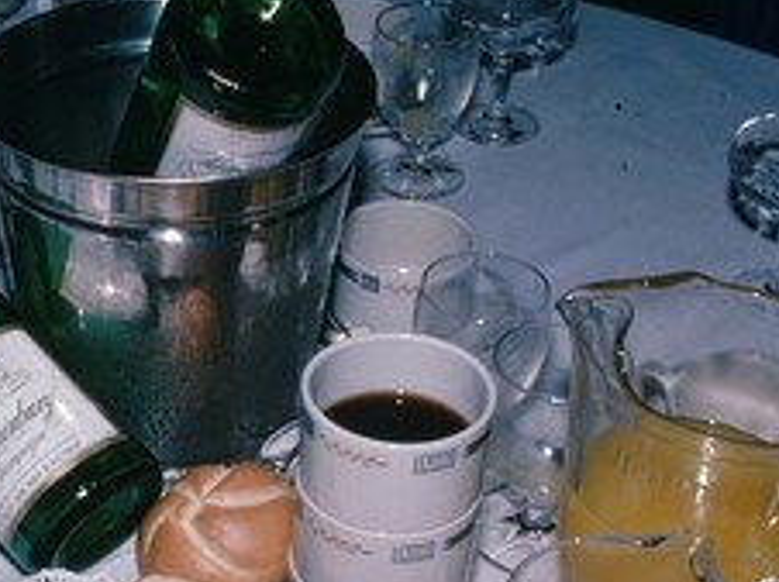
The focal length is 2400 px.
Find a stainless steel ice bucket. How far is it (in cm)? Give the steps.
Location: (156, 246)
Edge pixels: (18, 25), (277, 425)
Size in the image = √((277 - 18)² + (425 - 25)²) = 477 px
Physical size ≈ 23.9 cm
Depth = focal length · physical size / size in the image = 2400 · 23.9 / 477 = 120.3 cm
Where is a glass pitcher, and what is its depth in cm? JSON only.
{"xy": [718, 421], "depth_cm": 119.7}
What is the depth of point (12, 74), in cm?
125.5
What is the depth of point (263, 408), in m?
1.25
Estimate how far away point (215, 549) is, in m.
1.16
